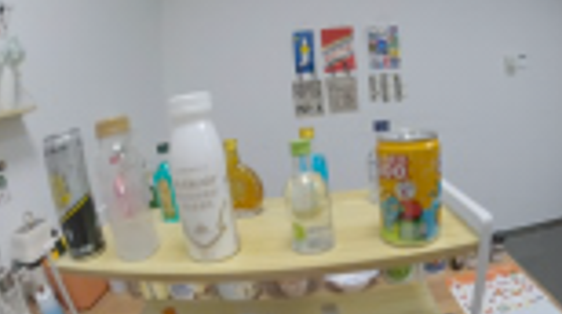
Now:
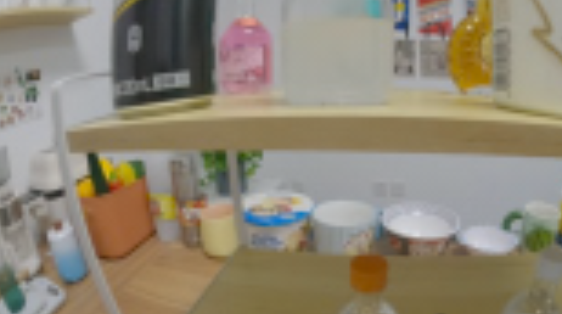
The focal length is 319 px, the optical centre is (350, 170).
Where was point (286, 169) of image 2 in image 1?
hidden
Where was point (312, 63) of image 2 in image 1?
[123, 246]
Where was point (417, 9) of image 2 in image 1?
[322, 49]
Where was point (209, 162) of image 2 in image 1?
hidden
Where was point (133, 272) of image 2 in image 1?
out of view
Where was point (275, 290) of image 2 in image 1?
out of view
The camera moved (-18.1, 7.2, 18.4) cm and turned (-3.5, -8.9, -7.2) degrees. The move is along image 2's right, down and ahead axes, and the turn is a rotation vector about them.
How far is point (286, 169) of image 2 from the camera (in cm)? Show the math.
Same point in image 1: hidden, so can't triangulate
Depth: about 204.8 cm
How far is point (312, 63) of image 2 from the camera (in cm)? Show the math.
Same point in image 1: (123, 246)
Lens distortion: too large to triangulate
Depth: about 10.9 cm
